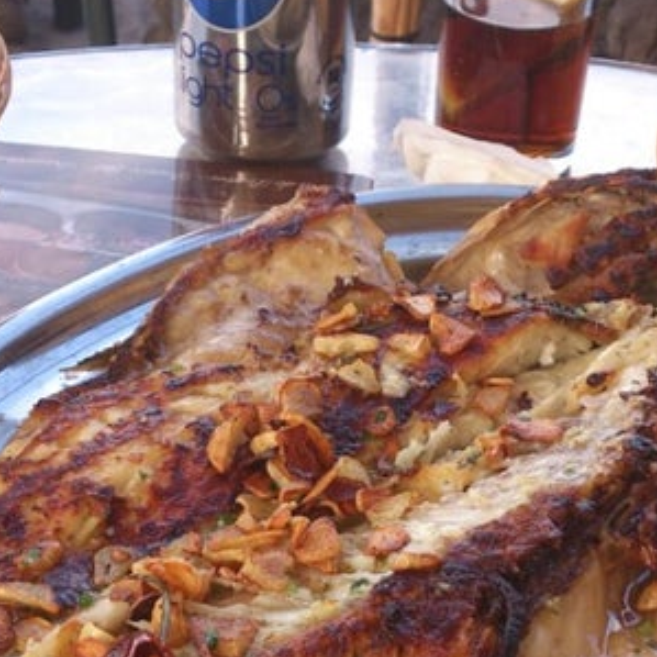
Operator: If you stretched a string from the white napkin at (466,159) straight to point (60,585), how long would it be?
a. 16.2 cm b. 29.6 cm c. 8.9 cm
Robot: b
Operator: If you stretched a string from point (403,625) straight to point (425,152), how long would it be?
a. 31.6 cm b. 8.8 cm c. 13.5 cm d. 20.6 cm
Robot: a
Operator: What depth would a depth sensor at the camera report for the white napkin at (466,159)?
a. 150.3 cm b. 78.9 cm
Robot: b
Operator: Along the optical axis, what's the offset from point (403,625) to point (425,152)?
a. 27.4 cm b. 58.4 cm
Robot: a
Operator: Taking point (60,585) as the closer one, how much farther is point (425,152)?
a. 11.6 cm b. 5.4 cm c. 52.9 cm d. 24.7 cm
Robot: d
